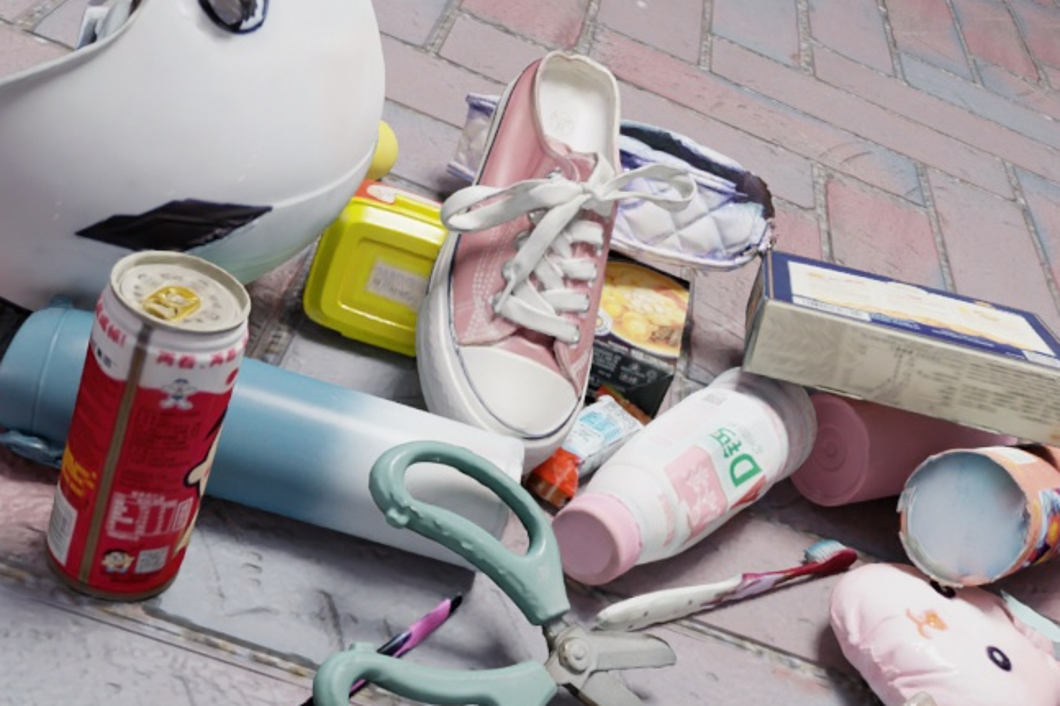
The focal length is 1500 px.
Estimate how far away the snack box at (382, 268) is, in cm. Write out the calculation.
Edges: (395, 187), (353, 340)
Physical span across the line of sight ≈ 8.6 cm
Span in the image = √((395 - 353)² + (340 - 187)²) = 159 px
Depth = focal length · physical span / span in the image = 1500 · 8.6 / 159 = 81.1 cm
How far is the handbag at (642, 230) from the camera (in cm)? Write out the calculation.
Edges: (464, 123), (773, 240)
Physical span across the line of sight ≈ 20.4 cm
Span in the image = √((773 - 464)² + (240 - 123)²) = 330 px
Depth = focal length · physical span / span in the image = 1500 · 20.4 / 330 = 92.7 cm
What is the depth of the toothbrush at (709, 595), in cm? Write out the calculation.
Edges: (592, 626), (853, 550)
Physical span across the line of sight ≈ 13.6 cm
Span in the image = √((853 - 592)² + (626 - 550)²) = 272 px
Depth = focal length · physical span / span in the image = 1500 · 13.6 / 272 = 75.0 cm
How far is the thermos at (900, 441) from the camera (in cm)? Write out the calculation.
Edges: (809, 396), (1013, 443)
Physical span across the line of sight ≈ 12.8 cm
Span in the image = √((1013 - 809)² + (443 - 396)²) = 209 px
Depth = focal length · physical span / span in the image = 1500 · 12.8 / 209 = 91.9 cm
